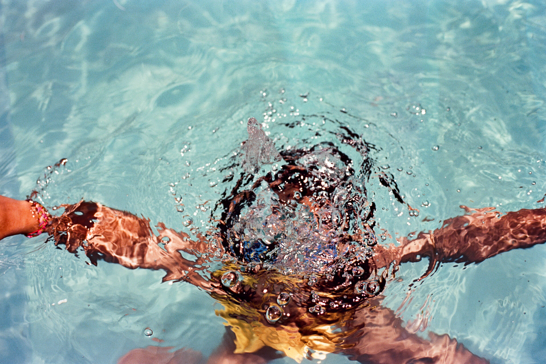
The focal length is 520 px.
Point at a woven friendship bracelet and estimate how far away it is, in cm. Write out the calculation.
Pixel: (39, 216)
Endpoints: (38, 203), (38, 234)
Span in the image = 234 - 203 = 31 px
Physical span ≈ 5.2 cm
Distance from the camera = focal length · physical span / span in the image = 520 · 5.2 / 31 = 87.2 cm
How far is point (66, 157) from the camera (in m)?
1.005
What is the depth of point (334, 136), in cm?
99.2
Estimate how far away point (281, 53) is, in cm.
111.7
